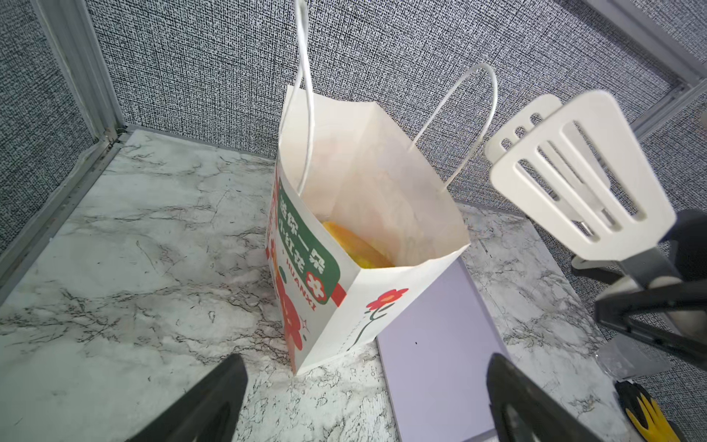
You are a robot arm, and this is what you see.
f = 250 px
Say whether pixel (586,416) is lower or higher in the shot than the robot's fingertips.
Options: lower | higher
lower
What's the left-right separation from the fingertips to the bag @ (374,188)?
right by 1.8 cm
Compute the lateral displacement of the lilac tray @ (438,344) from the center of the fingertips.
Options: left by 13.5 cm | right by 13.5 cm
right by 13.5 cm
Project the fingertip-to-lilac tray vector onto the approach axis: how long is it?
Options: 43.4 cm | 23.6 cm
23.6 cm
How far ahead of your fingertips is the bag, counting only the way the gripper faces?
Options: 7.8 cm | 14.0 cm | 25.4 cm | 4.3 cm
25.4 cm
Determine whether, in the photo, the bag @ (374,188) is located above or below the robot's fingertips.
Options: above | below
above
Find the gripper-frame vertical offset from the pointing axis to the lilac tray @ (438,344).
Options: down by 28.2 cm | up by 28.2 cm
down by 28.2 cm
